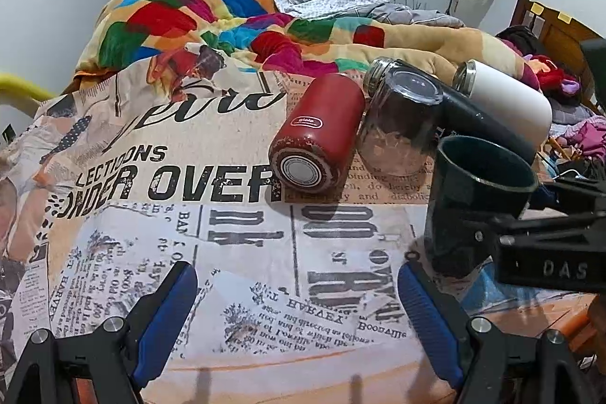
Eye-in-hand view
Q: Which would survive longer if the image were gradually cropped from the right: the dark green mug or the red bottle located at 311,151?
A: the red bottle
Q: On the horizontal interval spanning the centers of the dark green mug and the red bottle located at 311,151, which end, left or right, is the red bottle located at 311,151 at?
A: left
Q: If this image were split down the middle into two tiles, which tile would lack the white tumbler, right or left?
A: left
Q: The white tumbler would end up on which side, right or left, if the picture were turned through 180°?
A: left
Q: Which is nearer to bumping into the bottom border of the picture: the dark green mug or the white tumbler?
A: the dark green mug
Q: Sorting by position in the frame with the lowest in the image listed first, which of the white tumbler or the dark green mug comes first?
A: the dark green mug
